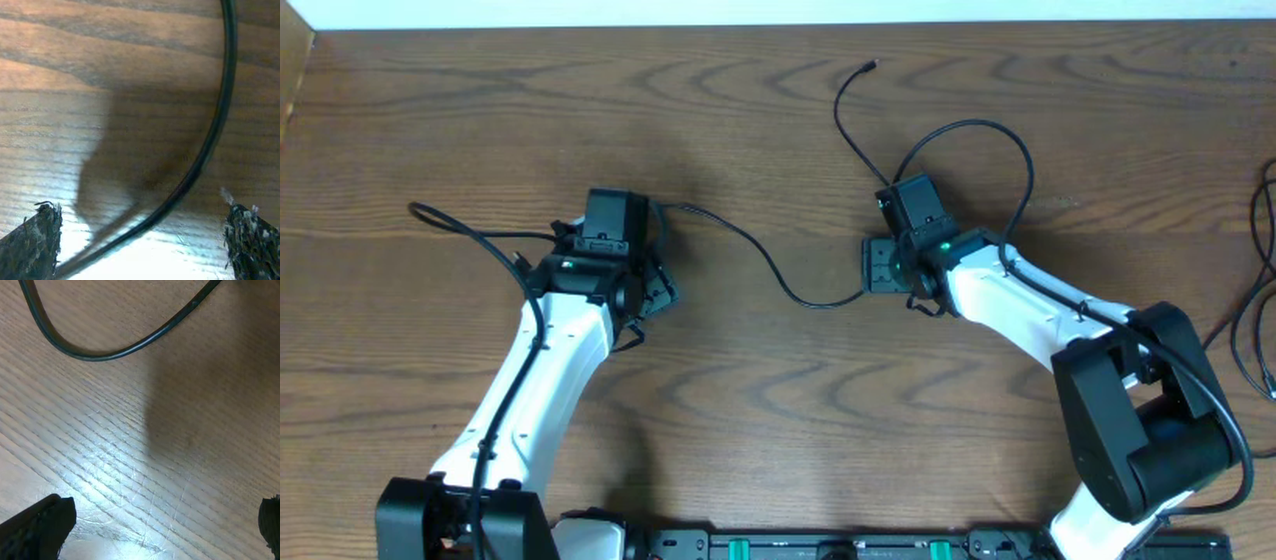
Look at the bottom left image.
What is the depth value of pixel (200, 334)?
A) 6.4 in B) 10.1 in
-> A
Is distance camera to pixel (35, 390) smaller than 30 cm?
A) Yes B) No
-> A
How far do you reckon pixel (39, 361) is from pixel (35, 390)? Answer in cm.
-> 2.0 cm
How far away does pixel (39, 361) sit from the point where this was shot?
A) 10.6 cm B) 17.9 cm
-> B
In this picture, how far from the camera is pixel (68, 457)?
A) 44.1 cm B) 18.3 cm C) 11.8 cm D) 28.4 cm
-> B
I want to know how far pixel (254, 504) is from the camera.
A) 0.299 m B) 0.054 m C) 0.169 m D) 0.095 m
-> C
